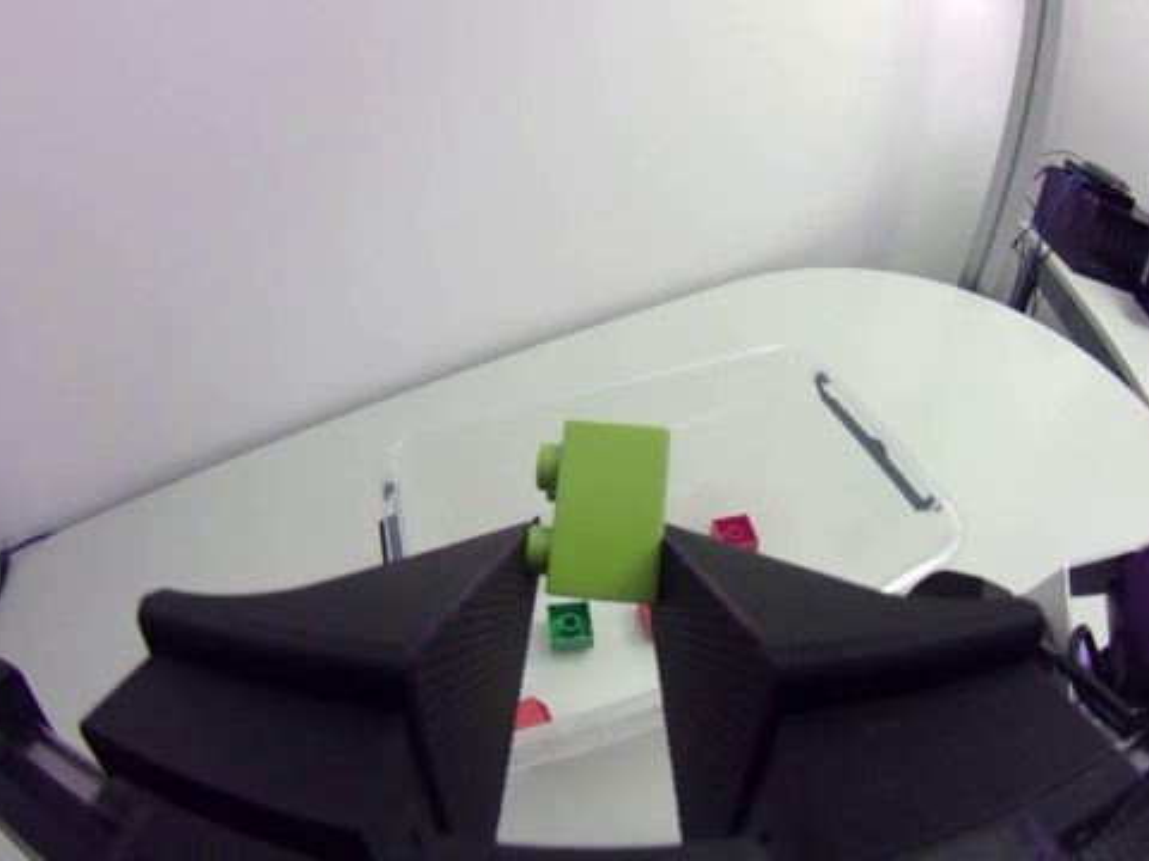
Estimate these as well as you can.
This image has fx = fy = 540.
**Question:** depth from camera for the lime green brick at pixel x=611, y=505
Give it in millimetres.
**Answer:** 93 millimetres.

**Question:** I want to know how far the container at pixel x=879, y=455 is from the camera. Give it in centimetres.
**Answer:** 29.7 centimetres.

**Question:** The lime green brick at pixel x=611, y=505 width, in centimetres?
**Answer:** 2.0 centimetres.

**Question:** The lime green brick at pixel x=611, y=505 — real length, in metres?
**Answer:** 0.032 metres.

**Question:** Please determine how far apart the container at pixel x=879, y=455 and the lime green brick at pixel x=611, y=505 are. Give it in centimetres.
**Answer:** 26.8 centimetres.

